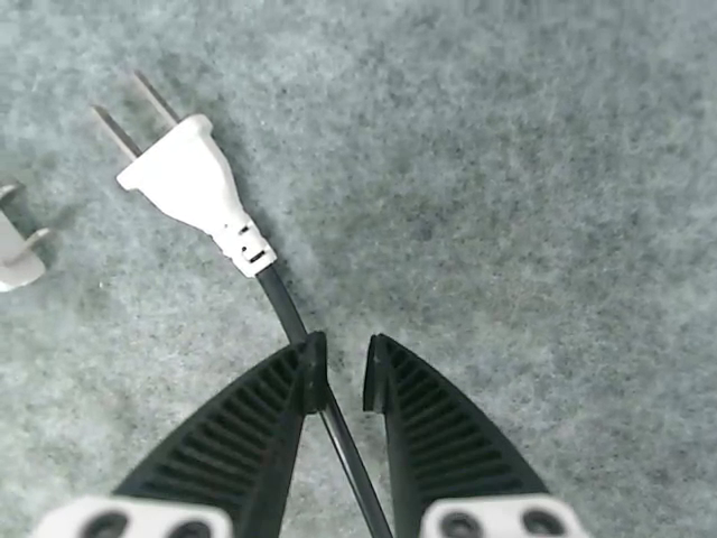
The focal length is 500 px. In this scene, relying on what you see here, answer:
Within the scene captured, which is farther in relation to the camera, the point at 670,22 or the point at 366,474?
the point at 366,474

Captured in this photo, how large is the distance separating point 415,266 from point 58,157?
9.6 centimetres

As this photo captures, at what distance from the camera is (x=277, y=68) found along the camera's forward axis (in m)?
0.125

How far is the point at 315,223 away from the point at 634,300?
0.282ft

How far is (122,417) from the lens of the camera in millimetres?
144

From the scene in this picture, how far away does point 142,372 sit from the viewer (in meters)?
0.141

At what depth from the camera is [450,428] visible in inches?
3.74

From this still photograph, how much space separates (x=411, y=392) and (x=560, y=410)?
0.057 meters

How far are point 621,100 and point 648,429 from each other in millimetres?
88

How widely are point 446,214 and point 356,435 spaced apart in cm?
6.6

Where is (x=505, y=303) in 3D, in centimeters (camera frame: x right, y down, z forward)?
(3.6, 0.9, 13.4)

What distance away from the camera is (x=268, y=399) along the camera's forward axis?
0.340 feet

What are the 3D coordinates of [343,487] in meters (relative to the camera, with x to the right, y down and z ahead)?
(-0.008, 0.063, 0.146)

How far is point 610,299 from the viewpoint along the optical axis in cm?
13.3

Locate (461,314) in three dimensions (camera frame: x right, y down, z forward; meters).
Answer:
(0.024, 0.012, 0.135)

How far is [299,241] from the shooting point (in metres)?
0.133

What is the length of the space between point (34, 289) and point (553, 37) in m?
0.149

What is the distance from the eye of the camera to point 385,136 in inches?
5.00

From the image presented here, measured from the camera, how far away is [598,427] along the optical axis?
0.140 metres
